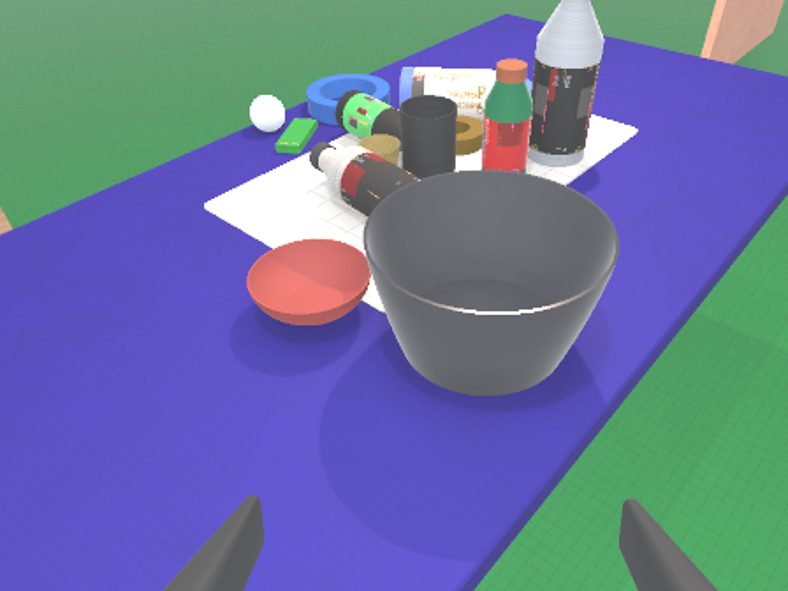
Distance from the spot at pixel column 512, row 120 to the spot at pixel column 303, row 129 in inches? 10.9 inches
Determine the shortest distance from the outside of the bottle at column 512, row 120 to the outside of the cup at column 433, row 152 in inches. 1.1 inches
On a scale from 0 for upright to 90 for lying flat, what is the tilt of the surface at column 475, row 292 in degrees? 90°
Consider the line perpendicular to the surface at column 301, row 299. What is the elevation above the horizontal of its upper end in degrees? 89°
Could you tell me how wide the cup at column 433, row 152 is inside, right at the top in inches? 2.2 inches
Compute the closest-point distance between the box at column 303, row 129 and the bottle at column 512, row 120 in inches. 8.6 inches
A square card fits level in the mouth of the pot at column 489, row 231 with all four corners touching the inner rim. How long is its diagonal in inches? 6.8 inches
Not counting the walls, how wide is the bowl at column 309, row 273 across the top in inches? 3.9 inches
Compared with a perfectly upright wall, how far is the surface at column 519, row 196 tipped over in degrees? 10°
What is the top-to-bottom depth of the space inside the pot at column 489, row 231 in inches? 3.7 inches
